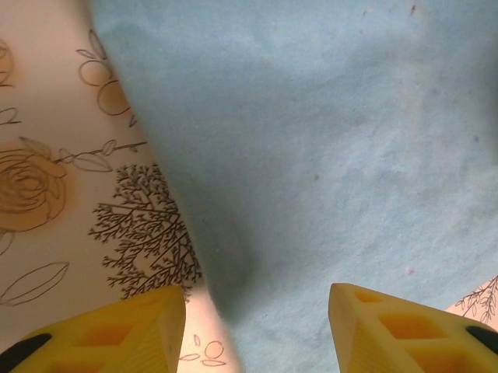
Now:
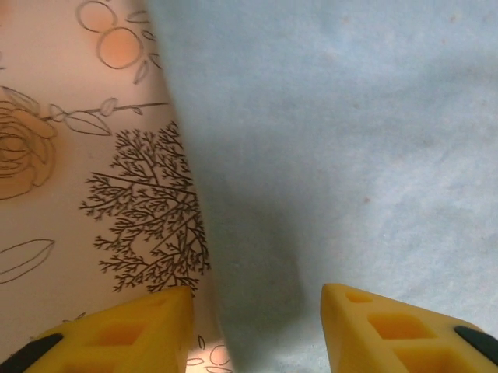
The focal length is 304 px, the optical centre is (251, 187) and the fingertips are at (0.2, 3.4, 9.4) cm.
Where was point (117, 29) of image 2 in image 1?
[112, 82]
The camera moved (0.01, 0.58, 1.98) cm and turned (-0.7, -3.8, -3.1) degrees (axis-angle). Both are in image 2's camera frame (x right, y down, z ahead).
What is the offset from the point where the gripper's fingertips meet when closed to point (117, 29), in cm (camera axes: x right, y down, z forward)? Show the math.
In image 1: (112, 82)
Lens distortion: small
Corrected for the turn = (112, 82) rotated by (0.7, 3.8, 3.1) degrees = (141, 74)
Disparity in y = 74 - 29 = 45 px
Pixels from centre = 74 - 187 = -113 px
Depth = (focal length * move down - pixels from centre * move ahead) / disparity = (304 * 0.58 - (-113) * 1.98) / 45 = (176.32 - (-223.74)) / 45 = 400.06 / 45 = 8.9 cm
Right of the camera = (x - centre x) * depth / focal length = (117 - 251) * 8.9 / 304 = -3.9 cm
Down from the camera = (y - centre y) * depth / focal length = (29 - 187) * 8.9 / 304 = -4.6 cm
From the fingertips = (right, down, depth) - fingertips = (-3.9, -4.6, 8.9) - (0.2, 3.4, 9.4) = (-4.1, -8.0, -0.5) cm
Between the fingers? no
